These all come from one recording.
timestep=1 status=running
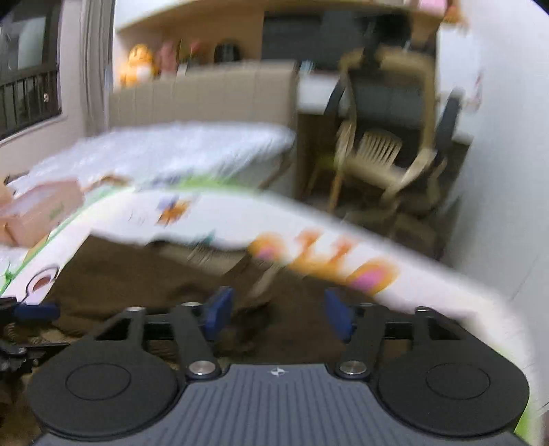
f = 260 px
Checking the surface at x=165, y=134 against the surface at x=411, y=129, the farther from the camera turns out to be the surface at x=165, y=134.
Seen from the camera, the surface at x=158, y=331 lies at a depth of 7.9 cm.
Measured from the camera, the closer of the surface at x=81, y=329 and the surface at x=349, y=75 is the surface at x=81, y=329.
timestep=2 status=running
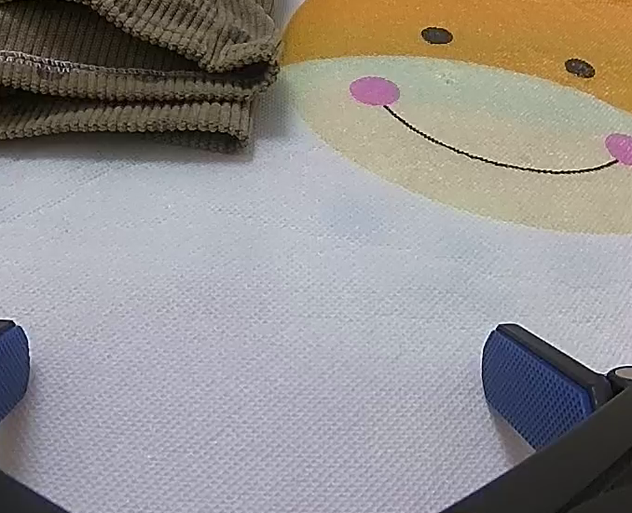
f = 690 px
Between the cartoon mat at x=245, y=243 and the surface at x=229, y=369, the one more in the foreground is the surface at x=229, y=369.
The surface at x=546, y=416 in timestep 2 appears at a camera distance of 11.3 cm.
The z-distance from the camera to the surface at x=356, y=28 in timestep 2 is 27.7 cm.
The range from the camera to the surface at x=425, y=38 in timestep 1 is 109.3 cm.
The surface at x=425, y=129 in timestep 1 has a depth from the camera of 75.0 cm.
